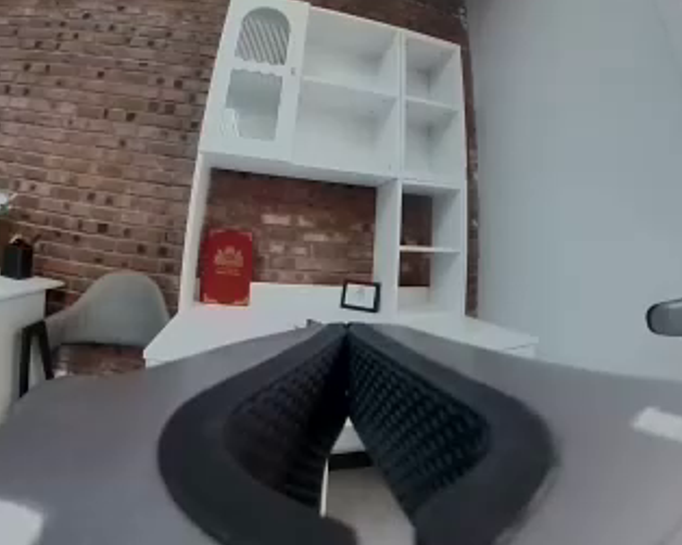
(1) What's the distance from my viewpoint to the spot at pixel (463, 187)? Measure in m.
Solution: 1.235 meters
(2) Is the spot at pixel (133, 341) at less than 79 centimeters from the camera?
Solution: Nope
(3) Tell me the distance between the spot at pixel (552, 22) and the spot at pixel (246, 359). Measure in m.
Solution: 1.830 meters
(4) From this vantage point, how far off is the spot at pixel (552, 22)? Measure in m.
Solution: 1.066 meters
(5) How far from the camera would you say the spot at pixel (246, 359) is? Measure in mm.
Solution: 87 millimeters
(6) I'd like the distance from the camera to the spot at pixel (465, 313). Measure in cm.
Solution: 169.8 centimeters
